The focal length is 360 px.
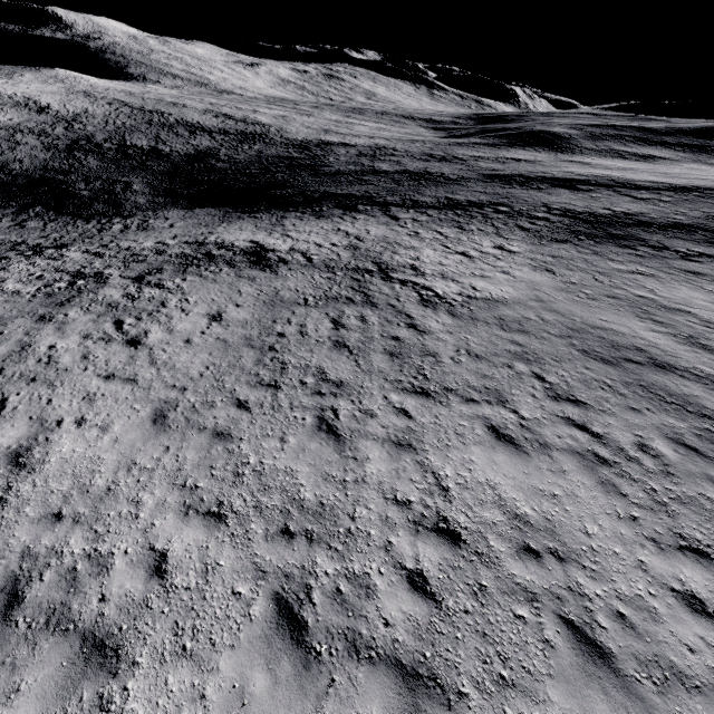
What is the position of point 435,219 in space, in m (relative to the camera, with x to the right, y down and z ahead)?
(6.62, -11.60, 30.06)

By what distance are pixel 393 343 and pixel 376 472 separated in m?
5.80

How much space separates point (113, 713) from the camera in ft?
13.6

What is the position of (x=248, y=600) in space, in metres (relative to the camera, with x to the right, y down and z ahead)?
(-1.60, 3.58, 5.24)

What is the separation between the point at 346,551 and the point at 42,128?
9323 cm

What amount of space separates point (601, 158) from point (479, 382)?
252ft

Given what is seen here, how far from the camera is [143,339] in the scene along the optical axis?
12539 millimetres

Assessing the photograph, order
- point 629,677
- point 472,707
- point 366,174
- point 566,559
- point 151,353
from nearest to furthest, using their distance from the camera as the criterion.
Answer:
point 472,707, point 629,677, point 566,559, point 151,353, point 366,174

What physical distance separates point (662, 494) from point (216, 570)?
330 inches

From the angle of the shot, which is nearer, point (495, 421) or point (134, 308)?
point (495, 421)

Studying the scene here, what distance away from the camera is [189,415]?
8.89m

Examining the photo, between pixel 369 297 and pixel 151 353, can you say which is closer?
pixel 151 353

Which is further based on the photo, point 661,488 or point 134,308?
point 134,308

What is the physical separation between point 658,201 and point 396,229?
80.8 ft

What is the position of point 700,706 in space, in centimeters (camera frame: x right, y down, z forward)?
(419, 427, 436)

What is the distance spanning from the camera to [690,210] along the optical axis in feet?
96.1

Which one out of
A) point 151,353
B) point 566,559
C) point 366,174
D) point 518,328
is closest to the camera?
point 566,559

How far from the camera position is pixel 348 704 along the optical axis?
4293 mm

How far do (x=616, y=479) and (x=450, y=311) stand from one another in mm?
8645

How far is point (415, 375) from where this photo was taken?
417 inches

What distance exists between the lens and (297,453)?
7.81 meters

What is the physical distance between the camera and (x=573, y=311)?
1484 cm

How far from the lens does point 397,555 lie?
5.89m
